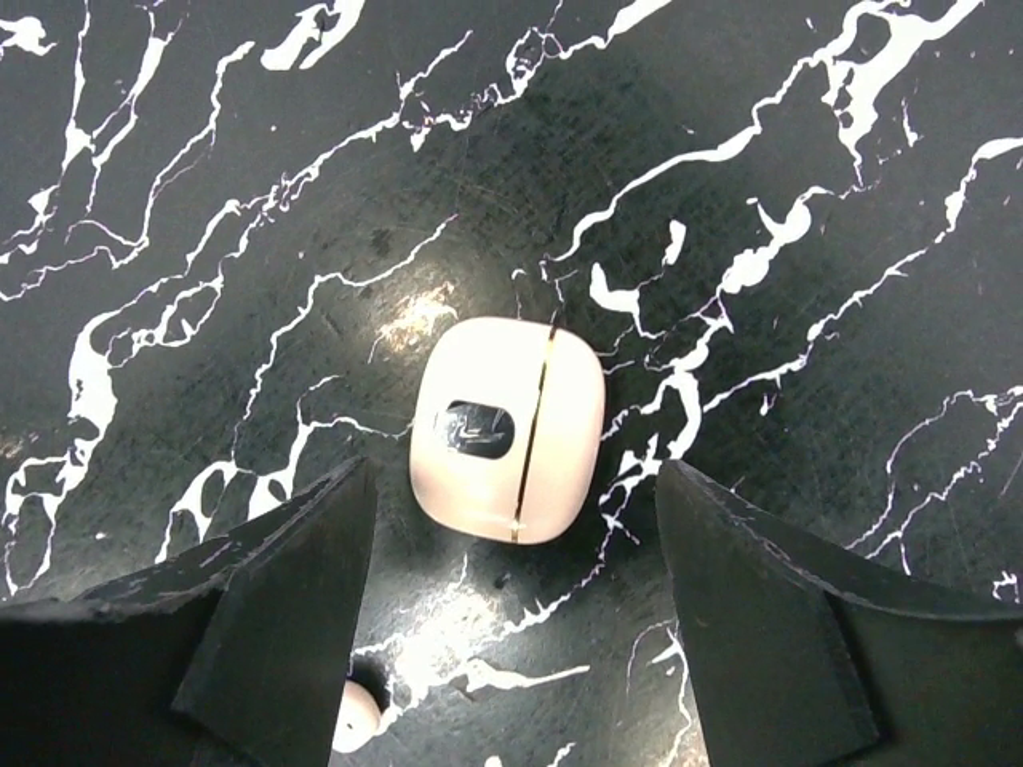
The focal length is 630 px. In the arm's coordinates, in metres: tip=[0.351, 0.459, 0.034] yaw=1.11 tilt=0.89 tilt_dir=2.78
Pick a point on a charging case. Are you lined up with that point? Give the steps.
Charging case: pixel (512, 429)
Where the gripper would land if lowered straight down: (510, 471)
Error right in the image ≈ 0.001 m
Error up in the image ≈ 0.011 m
Image right, in the arm's axes = (cos(yaw), sin(yaw)) = (cos(1.11), sin(1.11)) = (0.445, 0.896)
Image up, in the arm's axes = (-sin(yaw), cos(yaw)) = (-0.896, 0.445)
Move = error right × image right + error up × image up = 0.001 × (0.445, 0.896) + 0.011 × (-0.896, 0.445) = (-0.009, 0.006) m
New position = tip + move = (0.351, 0.459) + (-0.009, 0.006) = (0.342, 0.465) m
Distance to move = √((-0.009)² + 0.006²) = 0.011 m
Lined up (within 0.02 m)? 0.011 < 0.02, so yes
